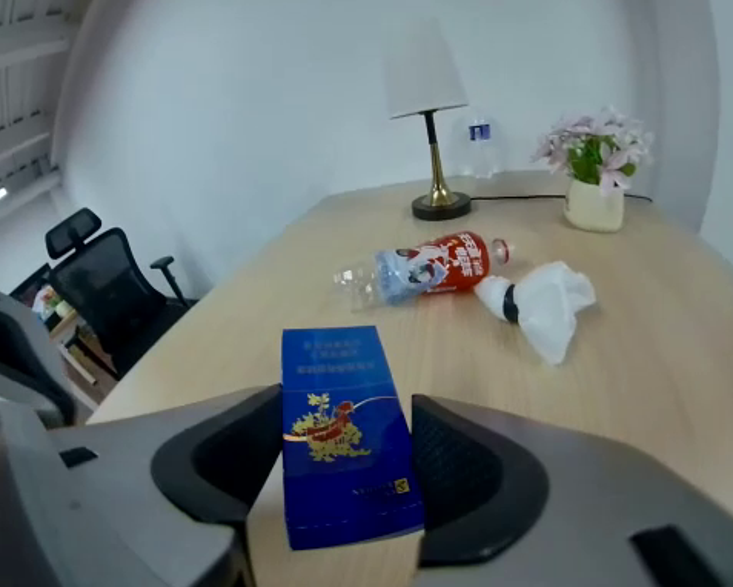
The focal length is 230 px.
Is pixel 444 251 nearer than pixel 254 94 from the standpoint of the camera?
Yes

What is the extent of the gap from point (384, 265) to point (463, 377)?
5.33 inches

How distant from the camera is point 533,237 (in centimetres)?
32.5

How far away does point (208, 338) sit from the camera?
1.017ft

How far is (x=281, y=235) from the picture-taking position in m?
0.604

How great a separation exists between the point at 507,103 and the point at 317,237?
696 millimetres

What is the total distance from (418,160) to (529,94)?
413mm

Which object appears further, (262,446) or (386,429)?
(386,429)

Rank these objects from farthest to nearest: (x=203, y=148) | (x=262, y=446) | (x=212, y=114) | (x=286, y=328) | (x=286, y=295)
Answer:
(x=203, y=148)
(x=212, y=114)
(x=286, y=295)
(x=286, y=328)
(x=262, y=446)

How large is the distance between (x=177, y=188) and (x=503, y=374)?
5.496 ft

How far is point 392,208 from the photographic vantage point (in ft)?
1.863

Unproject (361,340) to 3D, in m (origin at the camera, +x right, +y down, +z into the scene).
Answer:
(-0.002, 0.024, 0.118)

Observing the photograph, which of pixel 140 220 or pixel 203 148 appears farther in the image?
pixel 140 220

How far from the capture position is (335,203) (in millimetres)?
739

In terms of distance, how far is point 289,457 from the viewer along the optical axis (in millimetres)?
79

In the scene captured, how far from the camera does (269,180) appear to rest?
905mm

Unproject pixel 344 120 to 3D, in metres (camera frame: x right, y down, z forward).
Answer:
(-0.068, -0.601, 0.686)

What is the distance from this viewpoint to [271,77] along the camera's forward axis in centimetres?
62.2

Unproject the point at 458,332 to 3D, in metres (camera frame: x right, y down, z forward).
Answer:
(0.093, 0.040, 0.227)

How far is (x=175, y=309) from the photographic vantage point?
107.1 centimetres

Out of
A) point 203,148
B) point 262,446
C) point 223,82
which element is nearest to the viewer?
point 262,446

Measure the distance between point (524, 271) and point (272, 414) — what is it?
0.318 meters

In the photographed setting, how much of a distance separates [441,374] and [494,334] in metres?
0.069
